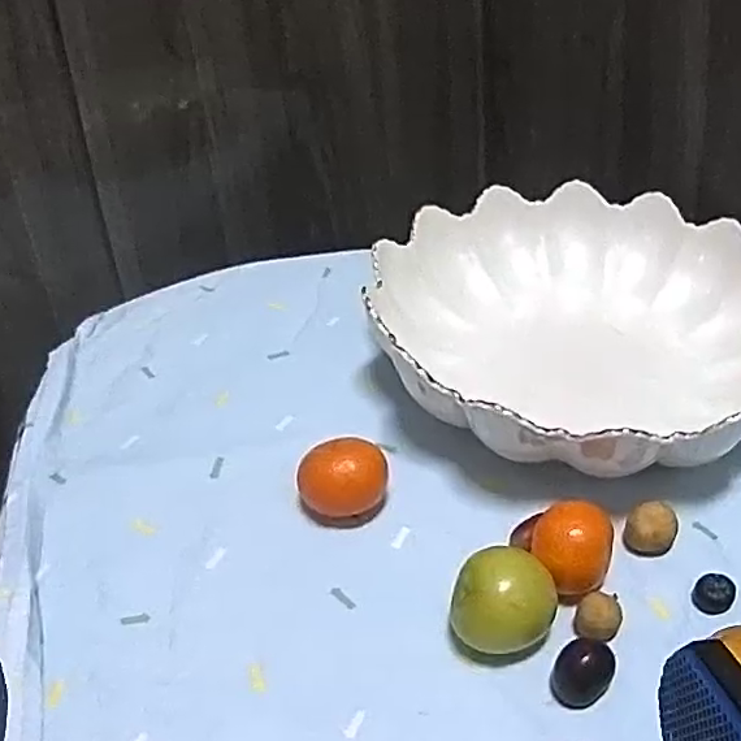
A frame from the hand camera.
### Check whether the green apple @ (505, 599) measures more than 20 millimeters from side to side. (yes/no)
yes

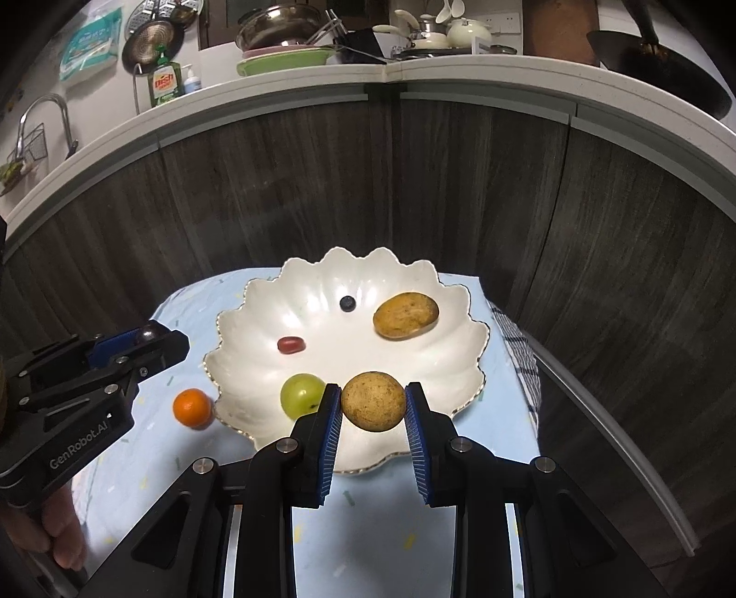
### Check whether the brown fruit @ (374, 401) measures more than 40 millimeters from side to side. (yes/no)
no

